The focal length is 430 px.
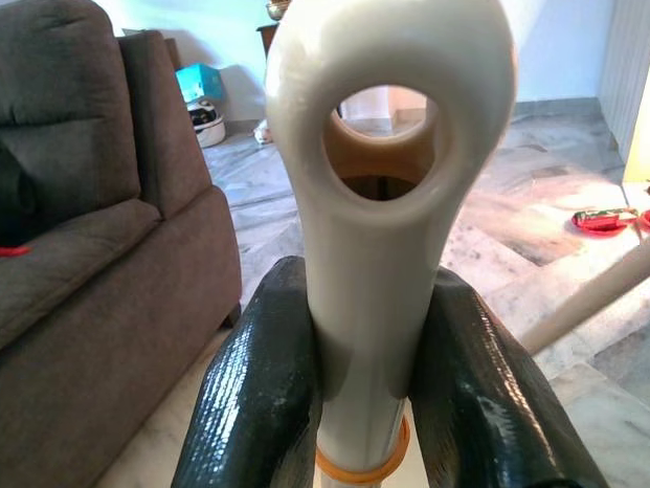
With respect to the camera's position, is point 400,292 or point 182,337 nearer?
point 400,292

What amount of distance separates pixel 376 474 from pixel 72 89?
3.125 feet

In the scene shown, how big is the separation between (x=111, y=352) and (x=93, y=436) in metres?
0.16

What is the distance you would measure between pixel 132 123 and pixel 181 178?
6.11 inches

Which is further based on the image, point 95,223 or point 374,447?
point 95,223

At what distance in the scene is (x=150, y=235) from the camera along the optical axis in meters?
0.90

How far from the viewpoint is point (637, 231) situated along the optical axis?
4.289 ft

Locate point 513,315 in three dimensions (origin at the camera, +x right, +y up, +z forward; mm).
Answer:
(502, -191, 1131)

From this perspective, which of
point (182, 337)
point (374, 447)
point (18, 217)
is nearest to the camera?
point (374, 447)

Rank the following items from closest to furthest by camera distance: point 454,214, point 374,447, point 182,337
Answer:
point 454,214 → point 374,447 → point 182,337

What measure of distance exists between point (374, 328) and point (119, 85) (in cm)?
96.2

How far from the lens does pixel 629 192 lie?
1483 mm

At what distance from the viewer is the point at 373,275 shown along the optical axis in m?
0.06

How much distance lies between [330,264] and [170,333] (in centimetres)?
98.4

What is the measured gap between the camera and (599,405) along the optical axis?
869 mm

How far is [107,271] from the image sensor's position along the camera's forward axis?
816mm

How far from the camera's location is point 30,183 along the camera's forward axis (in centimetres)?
82.6

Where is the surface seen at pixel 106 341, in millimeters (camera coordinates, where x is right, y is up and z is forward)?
(-423, -189, 817)

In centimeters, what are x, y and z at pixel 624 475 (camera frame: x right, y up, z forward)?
(53.5, -41.5, 75.6)

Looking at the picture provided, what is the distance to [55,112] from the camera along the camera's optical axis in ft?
2.73

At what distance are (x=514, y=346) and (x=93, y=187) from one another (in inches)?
36.99

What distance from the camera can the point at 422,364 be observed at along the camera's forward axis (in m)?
0.08

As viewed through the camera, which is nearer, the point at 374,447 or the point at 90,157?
the point at 374,447
